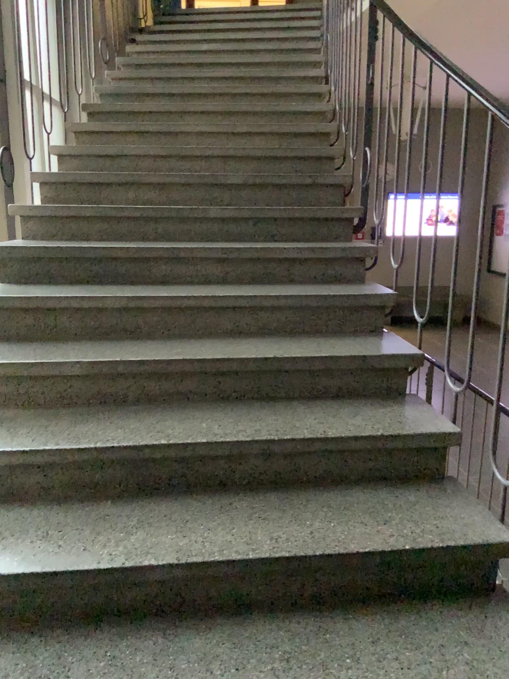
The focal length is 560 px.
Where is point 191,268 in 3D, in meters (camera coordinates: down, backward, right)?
(-0.27, -2.39, -0.27)

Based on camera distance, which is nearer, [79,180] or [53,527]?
[53,527]

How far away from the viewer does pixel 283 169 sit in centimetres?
299

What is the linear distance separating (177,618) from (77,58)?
3399 millimetres

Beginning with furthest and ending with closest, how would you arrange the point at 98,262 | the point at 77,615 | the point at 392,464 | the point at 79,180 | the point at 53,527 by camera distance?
the point at 79,180 > the point at 98,262 > the point at 392,464 > the point at 53,527 > the point at 77,615

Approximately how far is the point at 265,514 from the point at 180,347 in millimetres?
664

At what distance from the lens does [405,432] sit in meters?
1.62

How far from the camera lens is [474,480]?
1705mm

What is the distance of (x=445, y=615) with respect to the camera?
132 cm

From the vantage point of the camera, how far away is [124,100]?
379cm

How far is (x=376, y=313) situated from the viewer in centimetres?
217

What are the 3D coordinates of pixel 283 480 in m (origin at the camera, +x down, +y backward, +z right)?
(0.42, -1.61, 0.09)

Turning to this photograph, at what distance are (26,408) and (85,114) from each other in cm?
242

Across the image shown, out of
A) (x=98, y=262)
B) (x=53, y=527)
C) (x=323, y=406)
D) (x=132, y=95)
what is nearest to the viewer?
(x=53, y=527)

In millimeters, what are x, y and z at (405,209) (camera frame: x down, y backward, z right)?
(-434, -1992, 539)

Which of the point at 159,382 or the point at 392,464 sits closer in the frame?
the point at 392,464

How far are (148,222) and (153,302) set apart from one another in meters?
0.63

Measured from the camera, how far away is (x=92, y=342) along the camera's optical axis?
1.93 metres

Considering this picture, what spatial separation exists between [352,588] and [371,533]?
14 centimetres

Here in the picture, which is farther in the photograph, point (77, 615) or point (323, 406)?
point (323, 406)

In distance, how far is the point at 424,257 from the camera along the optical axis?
2.00 m

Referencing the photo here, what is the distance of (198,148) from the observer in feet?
10.5

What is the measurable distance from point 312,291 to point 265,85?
2.40m
